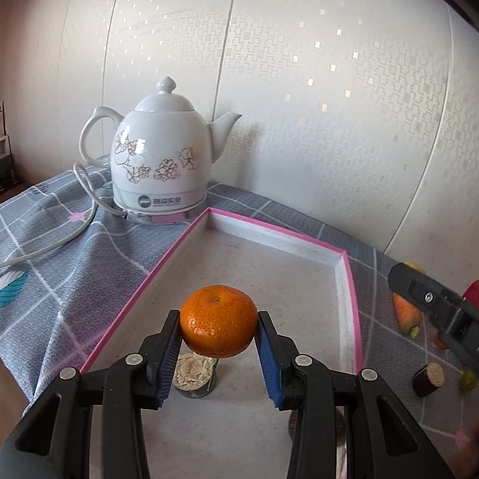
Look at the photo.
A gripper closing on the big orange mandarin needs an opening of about 37 mm.
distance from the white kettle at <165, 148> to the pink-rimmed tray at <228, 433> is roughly 286 mm
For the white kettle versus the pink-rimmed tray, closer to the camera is the pink-rimmed tray.
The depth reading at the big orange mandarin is 99 mm.
